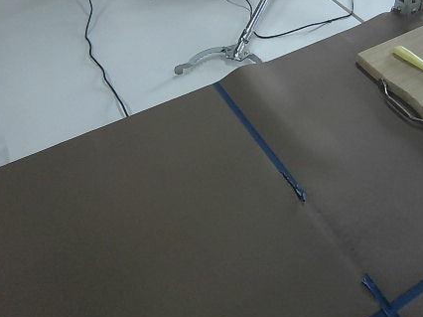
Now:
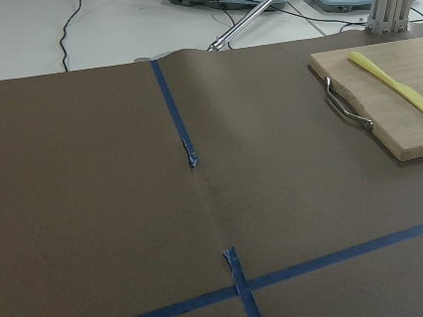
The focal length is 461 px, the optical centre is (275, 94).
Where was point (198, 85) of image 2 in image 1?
[268, 108]
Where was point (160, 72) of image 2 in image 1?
[229, 97]
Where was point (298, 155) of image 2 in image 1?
[384, 170]
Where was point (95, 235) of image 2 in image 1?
[252, 284]
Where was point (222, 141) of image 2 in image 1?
[315, 167]
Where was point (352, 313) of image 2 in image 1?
out of view
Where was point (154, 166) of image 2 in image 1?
[269, 205]
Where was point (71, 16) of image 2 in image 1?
[88, 21]
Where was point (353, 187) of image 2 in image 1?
out of view
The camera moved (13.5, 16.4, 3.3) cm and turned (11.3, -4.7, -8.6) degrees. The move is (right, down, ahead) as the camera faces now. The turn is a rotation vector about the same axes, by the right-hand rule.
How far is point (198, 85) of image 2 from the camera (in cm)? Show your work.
Same point in image 1: (268, 108)
Lens distortion: small
Without the rotation = (268, 108) rotated by (-11.3, 4.7, 8.6) degrees = (297, 202)
Shift in y = 202 - 85 = 117 px
Pixels from centre = 202 - 94 = 108 px
Depth = (focal length × move down - pixels from centre × move ahead) / shift = (461 × 16.4 - 108 × 3.3) / 117 = (7560.4 - 356.4) / 117 = 7204 / 117 = 61.6 cm
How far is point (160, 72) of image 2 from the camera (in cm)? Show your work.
Same point in image 1: (229, 97)
Lens distortion: small
Without the rotation = (229, 97) rotated by (-11.3, 4.7, 8.6) degrees = (260, 184)
Shift in y = 184 - 72 = 112 px
Pixels from centre = 184 - 94 = 90 px
Depth = (focal length × move down - pixels from centre × move ahead) / shift = (461 × 16.4 - 90 × 3.3) / 112 = (7560.4 - 297) / 112 = 7263.4 / 112 = 64.9 cm
